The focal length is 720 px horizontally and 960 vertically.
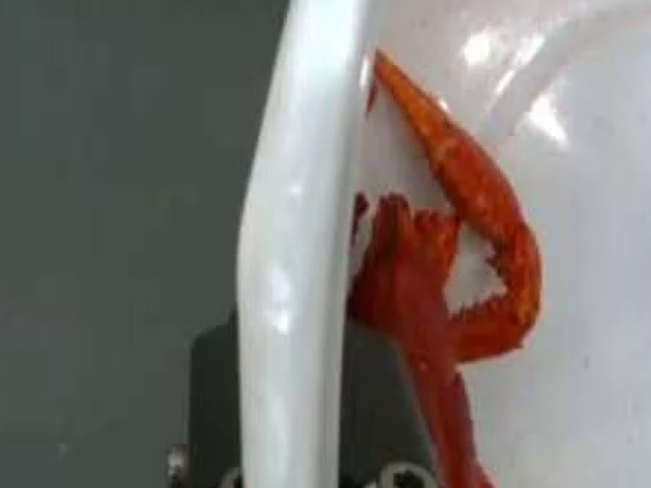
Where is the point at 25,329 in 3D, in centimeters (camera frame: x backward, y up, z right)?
(-26.8, -2.5, -11.8)

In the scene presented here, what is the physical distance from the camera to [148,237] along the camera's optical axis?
308 millimetres

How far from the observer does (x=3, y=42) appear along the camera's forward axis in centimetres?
31.1

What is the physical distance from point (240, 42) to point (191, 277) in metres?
0.111

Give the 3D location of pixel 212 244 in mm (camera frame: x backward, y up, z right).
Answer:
(-322, 0, -52)

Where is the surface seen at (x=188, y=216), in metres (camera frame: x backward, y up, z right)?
(-0.322, 0.009, -0.063)

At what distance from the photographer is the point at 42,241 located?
0.284 meters

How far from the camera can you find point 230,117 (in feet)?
1.161

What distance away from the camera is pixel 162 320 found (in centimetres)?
29.6

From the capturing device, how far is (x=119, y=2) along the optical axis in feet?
1.144

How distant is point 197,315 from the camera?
30.5 cm

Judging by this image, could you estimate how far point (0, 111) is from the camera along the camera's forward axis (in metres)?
0.298

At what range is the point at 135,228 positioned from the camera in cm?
30.7

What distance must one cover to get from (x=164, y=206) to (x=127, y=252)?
0.026 m

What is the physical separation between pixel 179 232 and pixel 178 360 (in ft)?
0.154
